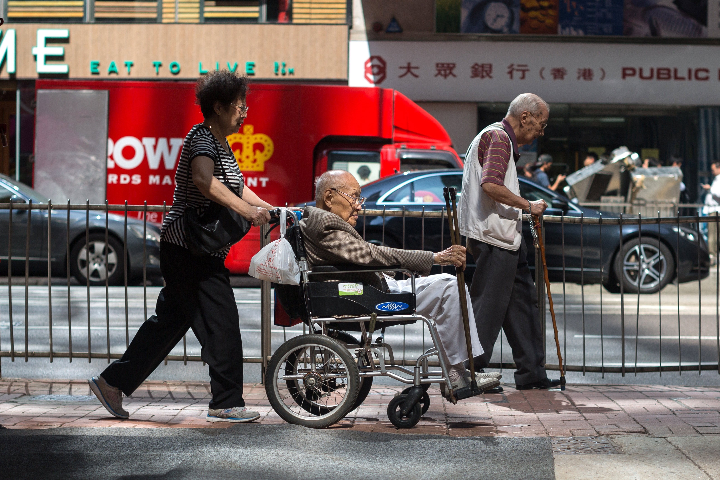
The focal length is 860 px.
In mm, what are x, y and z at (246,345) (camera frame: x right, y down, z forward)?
(-985, 916, 7465)

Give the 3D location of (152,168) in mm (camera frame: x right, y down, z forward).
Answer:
(-3204, -1111, 13289)

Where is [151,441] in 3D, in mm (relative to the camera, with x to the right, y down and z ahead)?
(-973, 941, 4016)

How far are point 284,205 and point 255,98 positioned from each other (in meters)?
1.80

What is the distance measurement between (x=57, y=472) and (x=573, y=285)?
9904 mm

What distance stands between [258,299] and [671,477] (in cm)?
766

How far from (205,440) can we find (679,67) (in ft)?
57.9

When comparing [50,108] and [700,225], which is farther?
[50,108]

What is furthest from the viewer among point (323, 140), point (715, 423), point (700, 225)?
point (323, 140)

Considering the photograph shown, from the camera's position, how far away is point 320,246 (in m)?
4.45

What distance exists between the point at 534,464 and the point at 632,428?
94 centimetres

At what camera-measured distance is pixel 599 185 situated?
643 inches

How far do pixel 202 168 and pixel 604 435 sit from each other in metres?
2.40

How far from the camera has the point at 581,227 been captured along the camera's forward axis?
19.4 feet

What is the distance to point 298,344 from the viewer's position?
14.5 ft

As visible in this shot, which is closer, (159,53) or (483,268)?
(483,268)

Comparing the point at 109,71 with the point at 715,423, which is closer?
the point at 715,423

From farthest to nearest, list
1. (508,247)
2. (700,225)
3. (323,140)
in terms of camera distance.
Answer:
(323,140) → (700,225) → (508,247)

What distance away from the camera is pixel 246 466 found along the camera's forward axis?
365 cm

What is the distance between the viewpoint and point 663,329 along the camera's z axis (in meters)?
8.76

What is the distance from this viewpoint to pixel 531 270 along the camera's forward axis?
32.3 feet

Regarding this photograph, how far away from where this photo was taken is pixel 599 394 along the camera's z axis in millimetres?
5551

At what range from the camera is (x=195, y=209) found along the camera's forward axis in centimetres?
445
